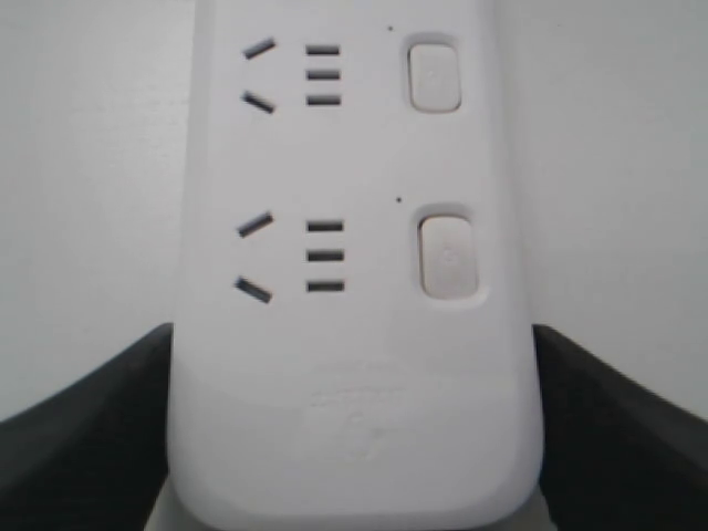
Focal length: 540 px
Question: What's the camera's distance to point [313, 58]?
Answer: 118 mm

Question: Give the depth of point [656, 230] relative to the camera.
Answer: 148 mm

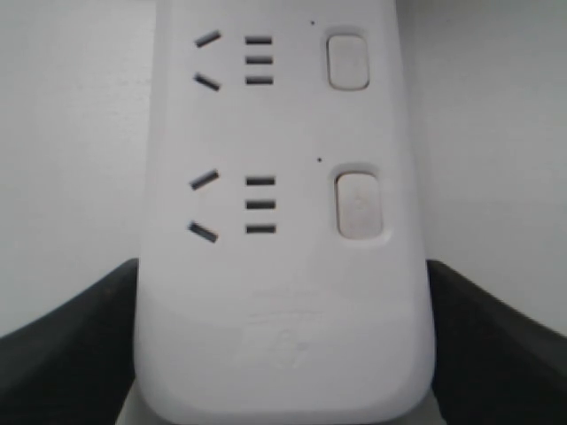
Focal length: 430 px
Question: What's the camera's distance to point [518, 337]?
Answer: 79 mm

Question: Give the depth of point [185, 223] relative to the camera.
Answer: 103 mm

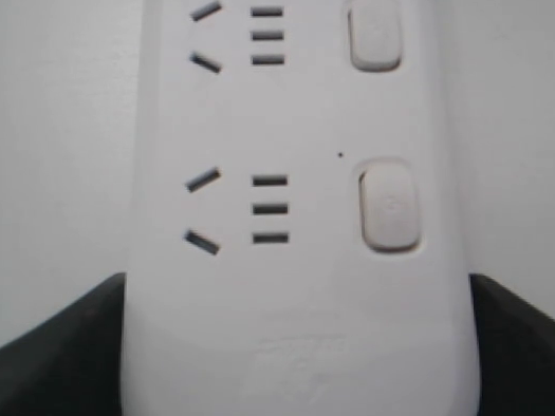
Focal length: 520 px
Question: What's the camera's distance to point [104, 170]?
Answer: 145 mm

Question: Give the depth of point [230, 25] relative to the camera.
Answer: 116 mm

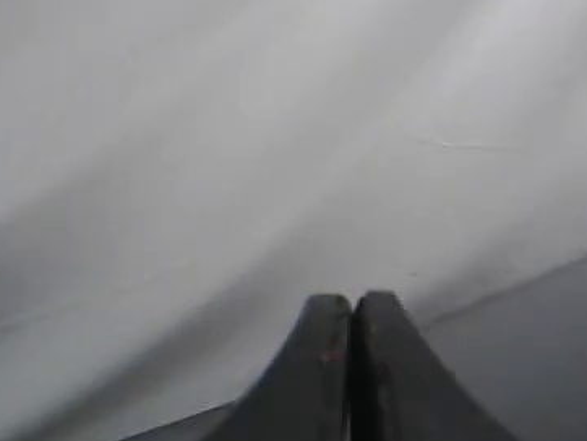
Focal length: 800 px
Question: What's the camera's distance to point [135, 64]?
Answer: 750 mm

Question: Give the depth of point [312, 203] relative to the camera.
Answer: 838 mm

